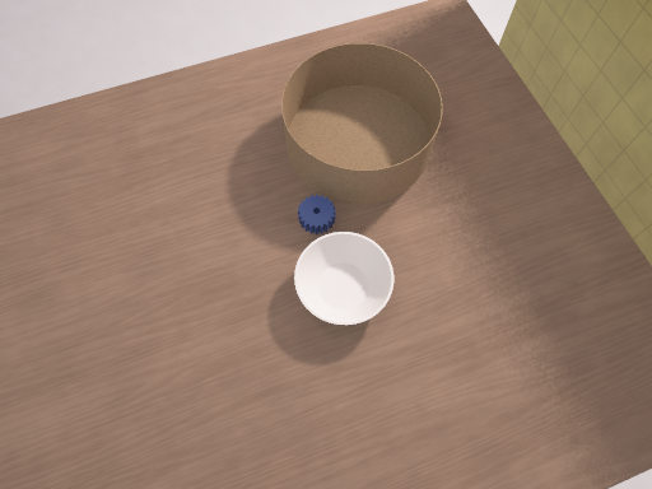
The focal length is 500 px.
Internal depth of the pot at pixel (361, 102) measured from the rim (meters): 0.079
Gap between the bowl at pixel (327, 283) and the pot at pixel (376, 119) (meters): 0.060
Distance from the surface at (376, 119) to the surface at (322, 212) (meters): 0.180
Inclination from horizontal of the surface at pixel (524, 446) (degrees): 0
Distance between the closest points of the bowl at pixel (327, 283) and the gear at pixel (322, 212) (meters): 0.024
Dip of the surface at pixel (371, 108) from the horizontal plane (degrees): 0
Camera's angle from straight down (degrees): 25
